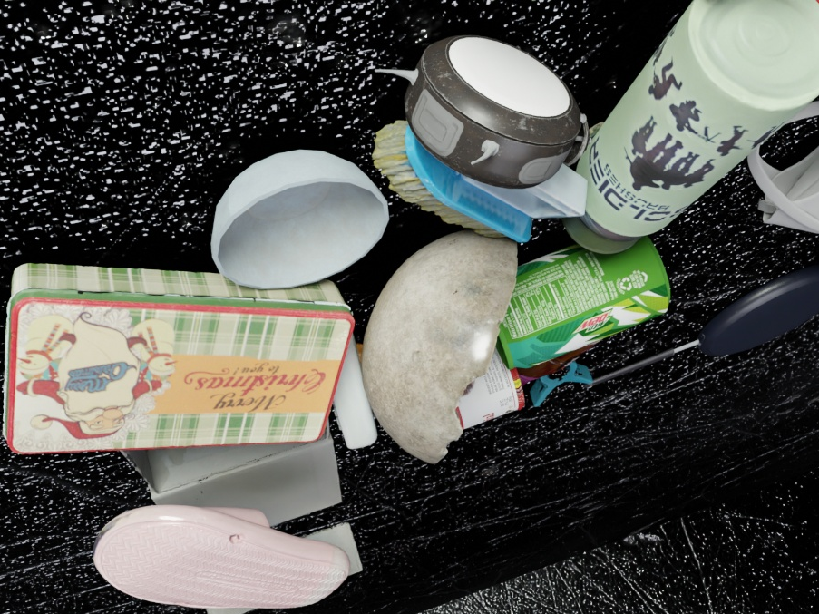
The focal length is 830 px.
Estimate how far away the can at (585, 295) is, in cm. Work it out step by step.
Opposite edges: (499, 333), (666, 272)
Real size across the line of sight: about 15.0 cm
Apparent size = sqrt((666 - 499)^2 + (333 - 272)^2) = 178 px
Distance from the camera = focal length * real size / apparent size = 830 * 15.0 / 178 = 69.9 cm
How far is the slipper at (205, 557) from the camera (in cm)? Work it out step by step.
Opposite edges: (93, 556), (348, 557)
Real size across the line of sight: about 21.4 cm
Apparent size = sqrt((348 - 93)^2 + (557 - 556)^2) = 255 px
Distance from the camera = focal length * real size / apparent size = 830 * 21.4 / 255 = 69.7 cm
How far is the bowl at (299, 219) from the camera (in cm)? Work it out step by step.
Opposite edges: (213, 219), (389, 218)
Real size across the line of sight: about 10.4 cm
Apparent size = sqrt((389 - 213)^2 + (219 - 218)^2) = 176 px
Distance from the camera = focal length * real size / apparent size = 830 * 10.4 / 176 = 49.0 cm
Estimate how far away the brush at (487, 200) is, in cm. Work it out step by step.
Opposite edges: (372, 154), (583, 212)
Real size across the line of sight: about 13.0 cm
Apparent size = sqrt((583 - 372)^2 + (212 - 154)^2) = 219 px
Distance from the camera = focal length * real size / apparent size = 830 * 13.0 / 219 = 49.3 cm
